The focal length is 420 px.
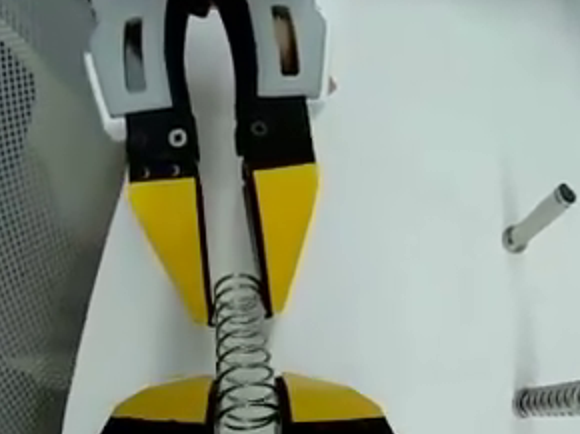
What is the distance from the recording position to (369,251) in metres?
0.221

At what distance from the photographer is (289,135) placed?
0.424 ft

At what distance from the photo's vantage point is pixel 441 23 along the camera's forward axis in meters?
0.306

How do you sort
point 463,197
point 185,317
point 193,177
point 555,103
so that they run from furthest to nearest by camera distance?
point 555,103, point 463,197, point 185,317, point 193,177

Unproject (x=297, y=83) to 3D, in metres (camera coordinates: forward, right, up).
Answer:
(0.131, 0.003, 0.043)

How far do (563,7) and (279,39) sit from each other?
396 millimetres

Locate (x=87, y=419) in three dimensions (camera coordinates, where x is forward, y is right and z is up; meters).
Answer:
(0.177, -0.097, -0.103)

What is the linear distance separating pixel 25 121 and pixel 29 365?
0.143 m

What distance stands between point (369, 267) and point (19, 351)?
200mm

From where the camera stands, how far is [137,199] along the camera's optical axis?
121 millimetres

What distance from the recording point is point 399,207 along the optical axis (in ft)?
0.766

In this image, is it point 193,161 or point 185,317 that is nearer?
point 193,161

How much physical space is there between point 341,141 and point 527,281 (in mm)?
139

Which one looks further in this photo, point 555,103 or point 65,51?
point 555,103

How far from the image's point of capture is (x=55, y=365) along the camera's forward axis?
222 mm

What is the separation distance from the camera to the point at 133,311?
0.202 metres

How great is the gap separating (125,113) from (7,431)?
199 mm

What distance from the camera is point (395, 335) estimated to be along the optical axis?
0.203 meters

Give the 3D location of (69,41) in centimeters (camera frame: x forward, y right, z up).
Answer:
(21.6, -13.2, 10.7)

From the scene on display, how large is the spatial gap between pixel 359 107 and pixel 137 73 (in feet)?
0.560

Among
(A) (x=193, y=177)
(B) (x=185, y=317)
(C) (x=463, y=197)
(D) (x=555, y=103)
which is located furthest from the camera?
(D) (x=555, y=103)

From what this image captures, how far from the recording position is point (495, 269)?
219 mm
